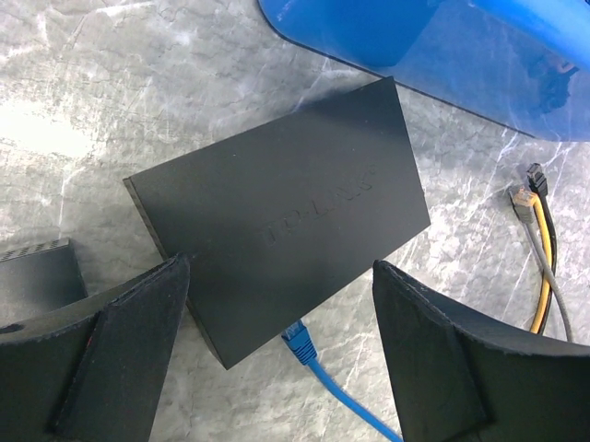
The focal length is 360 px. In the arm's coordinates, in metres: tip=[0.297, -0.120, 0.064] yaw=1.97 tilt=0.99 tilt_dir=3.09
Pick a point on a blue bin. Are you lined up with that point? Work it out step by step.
Blue bin: at (509, 60)
Spot straight below the gripper: (250, 258)
Gap right in the image ≈ 0.093 m
Gap up in the image ≈ 0.092 m
Image right, in the arm's axes = (cos(yaw), sin(yaw)) = (cos(1.97), sin(1.97)) = (-0.389, 0.921)
Image up, in the arm's axes = (-sin(yaw), cos(yaw)) = (-0.921, -0.389)
Move = gap right * image right + gap up * image up = 0.093 * (-0.389, 0.921) + 0.092 * (-0.921, -0.389) = (-0.121, 0.050) m
Target = tip + move = (0.297, -0.120) + (-0.121, 0.050) = (0.176, -0.070) m
Distance to move = sqrt((-0.121)^2 + 0.050^2) = 0.131 m
Lined up (within 0.02 m)? 0.131 >= 0.02, so no
